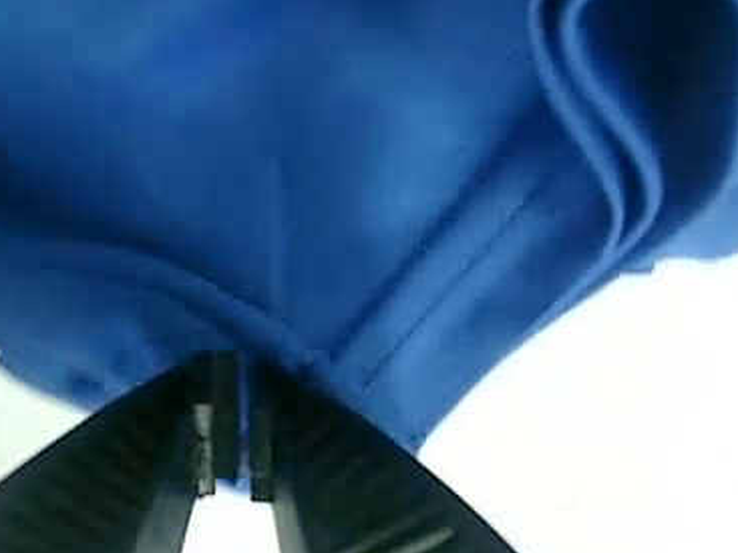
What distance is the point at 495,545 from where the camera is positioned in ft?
0.308

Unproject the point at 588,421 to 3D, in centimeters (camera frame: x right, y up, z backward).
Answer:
(4.3, -2.8, -18.4)

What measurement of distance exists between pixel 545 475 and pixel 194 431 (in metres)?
0.096

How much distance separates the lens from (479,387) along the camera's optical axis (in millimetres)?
179

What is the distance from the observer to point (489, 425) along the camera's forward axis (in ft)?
0.604

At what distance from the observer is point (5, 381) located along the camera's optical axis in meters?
0.177

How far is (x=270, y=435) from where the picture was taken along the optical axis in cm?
11.9

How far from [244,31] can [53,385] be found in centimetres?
7.8

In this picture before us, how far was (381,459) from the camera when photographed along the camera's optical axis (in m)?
0.108

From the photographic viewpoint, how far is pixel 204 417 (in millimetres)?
120

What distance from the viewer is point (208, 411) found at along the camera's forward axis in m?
0.121

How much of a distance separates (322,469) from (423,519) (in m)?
0.014

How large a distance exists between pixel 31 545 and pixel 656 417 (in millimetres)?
130

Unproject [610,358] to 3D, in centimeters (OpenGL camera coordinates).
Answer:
(4.5, -1.5, -17.5)

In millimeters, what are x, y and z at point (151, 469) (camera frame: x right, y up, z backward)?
(-25, -23, -105)

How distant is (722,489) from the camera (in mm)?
194

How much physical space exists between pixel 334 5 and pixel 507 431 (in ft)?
0.302

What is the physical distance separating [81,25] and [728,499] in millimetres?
157
